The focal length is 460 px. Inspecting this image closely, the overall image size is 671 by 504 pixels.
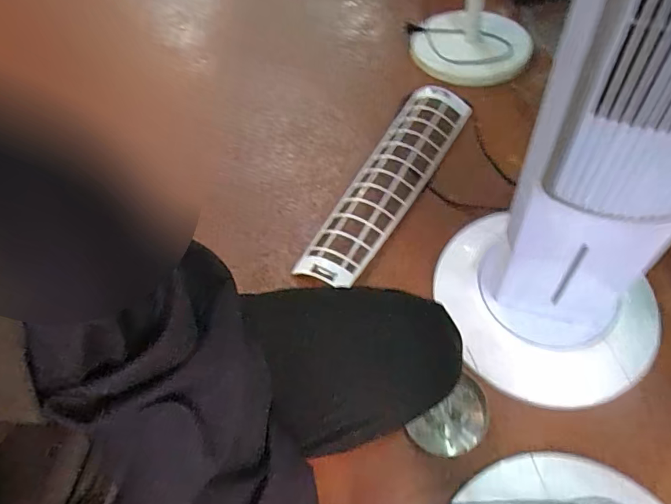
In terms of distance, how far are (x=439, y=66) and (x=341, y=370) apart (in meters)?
0.94

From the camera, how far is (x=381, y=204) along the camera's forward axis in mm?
855

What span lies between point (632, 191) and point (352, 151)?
65.3cm

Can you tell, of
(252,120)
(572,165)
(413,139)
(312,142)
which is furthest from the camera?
(252,120)

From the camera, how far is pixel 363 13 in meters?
1.33

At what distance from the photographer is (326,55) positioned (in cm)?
131.1

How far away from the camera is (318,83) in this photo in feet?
4.35

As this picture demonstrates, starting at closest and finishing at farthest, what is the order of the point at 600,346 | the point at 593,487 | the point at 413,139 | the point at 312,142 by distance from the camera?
the point at 593,487
the point at 600,346
the point at 413,139
the point at 312,142

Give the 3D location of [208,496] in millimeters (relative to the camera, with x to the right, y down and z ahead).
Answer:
(-78, 153, 307)

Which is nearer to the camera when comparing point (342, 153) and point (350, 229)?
point (350, 229)

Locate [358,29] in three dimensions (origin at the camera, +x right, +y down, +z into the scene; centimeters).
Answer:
(6.8, -63.2, 129.2)

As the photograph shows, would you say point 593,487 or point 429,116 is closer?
point 593,487

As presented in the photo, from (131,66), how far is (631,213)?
1.62 metres

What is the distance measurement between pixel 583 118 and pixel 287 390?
0.34 m

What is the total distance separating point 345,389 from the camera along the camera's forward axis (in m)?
0.41

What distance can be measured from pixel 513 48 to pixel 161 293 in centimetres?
116.5

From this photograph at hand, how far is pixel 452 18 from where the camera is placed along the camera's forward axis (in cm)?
114.2

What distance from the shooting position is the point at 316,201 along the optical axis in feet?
3.01

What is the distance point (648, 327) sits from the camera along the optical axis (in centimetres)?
62.8

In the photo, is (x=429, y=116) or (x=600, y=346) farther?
(x=429, y=116)

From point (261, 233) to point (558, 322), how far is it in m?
0.54

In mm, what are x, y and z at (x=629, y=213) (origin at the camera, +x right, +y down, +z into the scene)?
(284, -38, 422)

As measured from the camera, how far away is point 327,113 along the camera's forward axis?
105.7 cm
